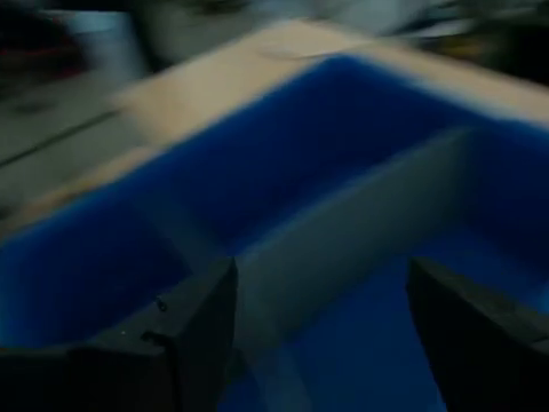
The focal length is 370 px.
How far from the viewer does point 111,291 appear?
0.527m

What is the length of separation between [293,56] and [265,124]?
0.692m

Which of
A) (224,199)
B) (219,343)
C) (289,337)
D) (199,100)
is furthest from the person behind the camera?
(199,100)

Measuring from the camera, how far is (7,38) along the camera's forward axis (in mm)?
294

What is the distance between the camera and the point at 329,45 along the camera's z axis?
115.3 cm

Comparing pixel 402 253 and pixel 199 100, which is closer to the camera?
pixel 402 253

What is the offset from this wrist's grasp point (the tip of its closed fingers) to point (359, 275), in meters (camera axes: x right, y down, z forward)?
(0.097, 0.071, 0.369)

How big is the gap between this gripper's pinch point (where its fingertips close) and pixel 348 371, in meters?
0.365

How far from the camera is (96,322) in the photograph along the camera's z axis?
531 millimetres

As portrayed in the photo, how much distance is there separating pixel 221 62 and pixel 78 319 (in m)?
0.916

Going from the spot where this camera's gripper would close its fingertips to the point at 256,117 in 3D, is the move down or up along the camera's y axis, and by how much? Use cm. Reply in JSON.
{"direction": "up", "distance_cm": 14.5}

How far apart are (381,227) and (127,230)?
33.1cm

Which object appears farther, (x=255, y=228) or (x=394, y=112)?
(x=255, y=228)

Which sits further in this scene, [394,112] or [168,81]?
[168,81]

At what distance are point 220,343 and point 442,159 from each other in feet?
1.318

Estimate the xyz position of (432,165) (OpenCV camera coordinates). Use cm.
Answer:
(18.2, -4.7, 42.0)

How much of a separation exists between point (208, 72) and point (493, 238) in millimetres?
941

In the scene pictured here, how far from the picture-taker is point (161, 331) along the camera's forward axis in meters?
0.063

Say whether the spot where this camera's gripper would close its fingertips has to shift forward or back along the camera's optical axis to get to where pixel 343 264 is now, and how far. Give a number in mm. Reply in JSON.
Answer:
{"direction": "forward", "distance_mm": 340}

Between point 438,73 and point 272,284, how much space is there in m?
0.767

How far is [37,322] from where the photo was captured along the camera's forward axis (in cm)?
42.5

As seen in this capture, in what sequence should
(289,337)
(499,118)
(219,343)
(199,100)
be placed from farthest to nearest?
(199,100) → (289,337) → (499,118) → (219,343)

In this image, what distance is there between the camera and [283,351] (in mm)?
455

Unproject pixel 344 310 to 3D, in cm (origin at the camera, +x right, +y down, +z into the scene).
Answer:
(9.1, 13.5, 47.4)

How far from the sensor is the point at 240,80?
1074 mm

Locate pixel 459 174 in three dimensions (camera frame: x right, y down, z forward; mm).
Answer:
(230, -39, 454)

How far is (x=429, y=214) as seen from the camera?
475mm
